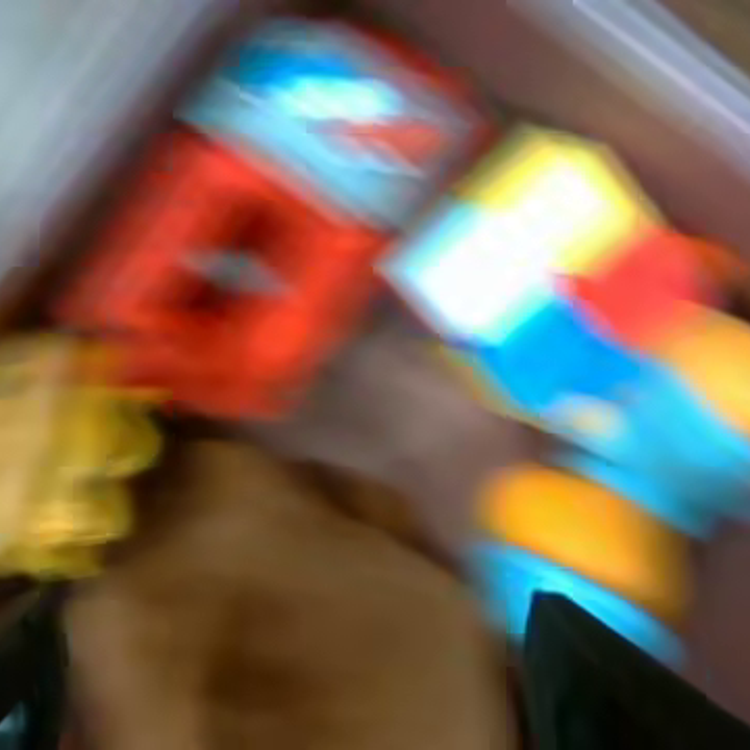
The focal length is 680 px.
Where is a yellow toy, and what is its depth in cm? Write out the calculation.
Location: (36, 459)
Opposite edges: (7, 576), (67, 336)
Size in the image = √((67 - 7)² + (576 - 336)²) = 247 px
True size ≈ 5.4 cm
Distance from the camera = focal length × true size / size in the image = 680 × 5.4 / 247 = 14.9 cm
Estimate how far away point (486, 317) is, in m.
0.156
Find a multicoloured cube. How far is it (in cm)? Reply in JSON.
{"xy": [536, 230], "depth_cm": 15.3}
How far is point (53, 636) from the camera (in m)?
0.091
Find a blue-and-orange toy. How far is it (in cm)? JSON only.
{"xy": [619, 490], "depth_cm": 16.7}
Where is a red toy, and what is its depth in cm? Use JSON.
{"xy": [234, 271], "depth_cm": 15.1}
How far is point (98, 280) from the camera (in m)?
0.148
